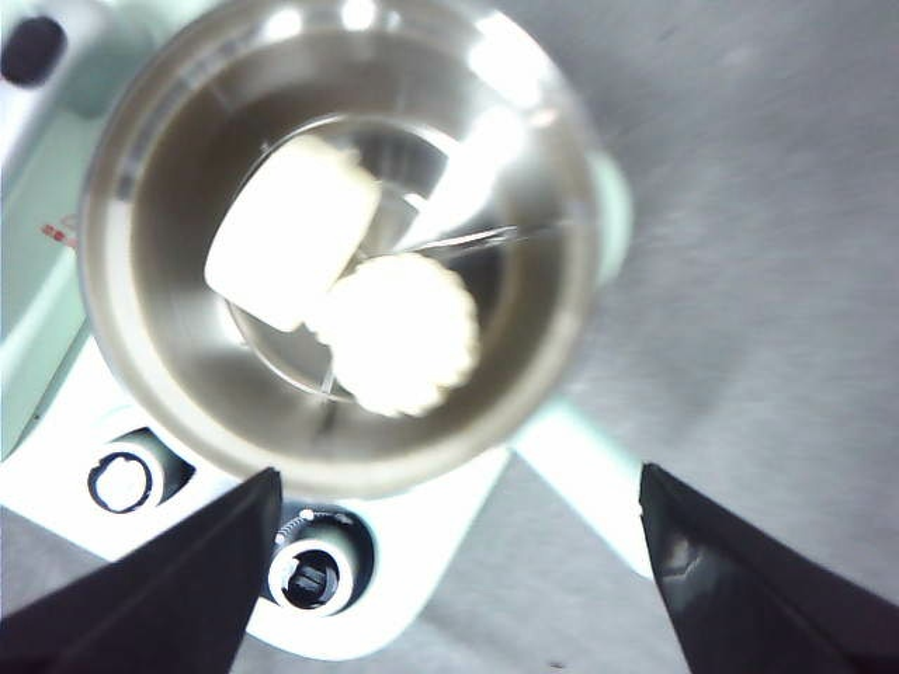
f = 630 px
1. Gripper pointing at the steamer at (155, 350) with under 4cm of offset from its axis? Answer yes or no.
no
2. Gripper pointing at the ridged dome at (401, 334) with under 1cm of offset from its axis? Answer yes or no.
no
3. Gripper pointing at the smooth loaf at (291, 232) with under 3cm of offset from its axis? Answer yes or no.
no
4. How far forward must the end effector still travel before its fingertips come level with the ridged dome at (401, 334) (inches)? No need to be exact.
4in.
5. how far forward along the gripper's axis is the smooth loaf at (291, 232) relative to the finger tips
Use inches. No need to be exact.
3in along the approach axis.
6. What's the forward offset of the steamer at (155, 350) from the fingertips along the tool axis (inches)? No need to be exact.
About 3in, forward only.
